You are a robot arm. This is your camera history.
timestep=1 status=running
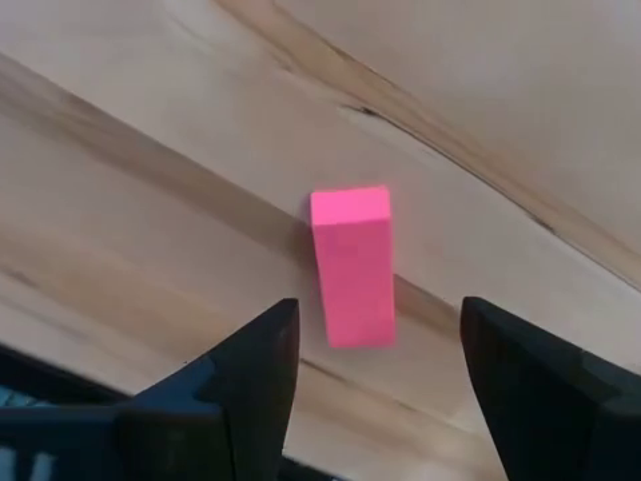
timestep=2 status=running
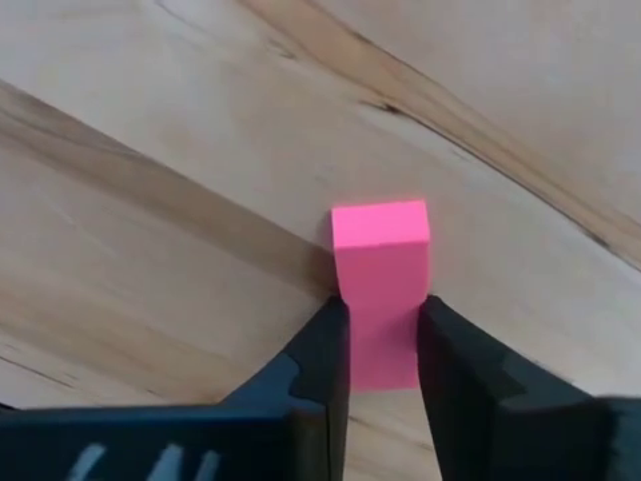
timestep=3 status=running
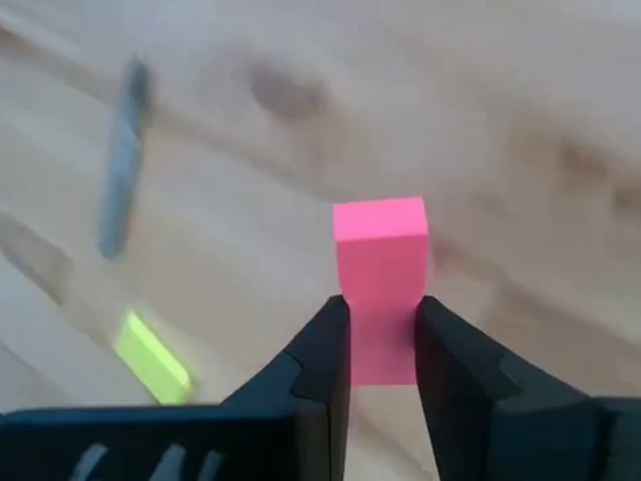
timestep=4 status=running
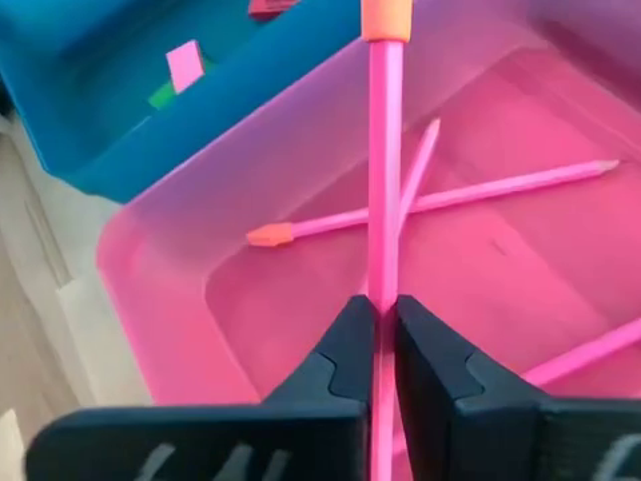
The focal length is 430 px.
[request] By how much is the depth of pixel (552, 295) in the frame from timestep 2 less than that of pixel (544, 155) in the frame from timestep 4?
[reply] 0.121 m
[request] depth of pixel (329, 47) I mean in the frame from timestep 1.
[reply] 0.098 m
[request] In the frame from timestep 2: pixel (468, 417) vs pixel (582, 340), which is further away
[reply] pixel (582, 340)
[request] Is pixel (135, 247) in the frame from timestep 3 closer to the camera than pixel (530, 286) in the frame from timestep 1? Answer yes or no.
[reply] no
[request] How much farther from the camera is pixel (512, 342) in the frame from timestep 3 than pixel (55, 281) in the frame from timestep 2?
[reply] 0.042 m
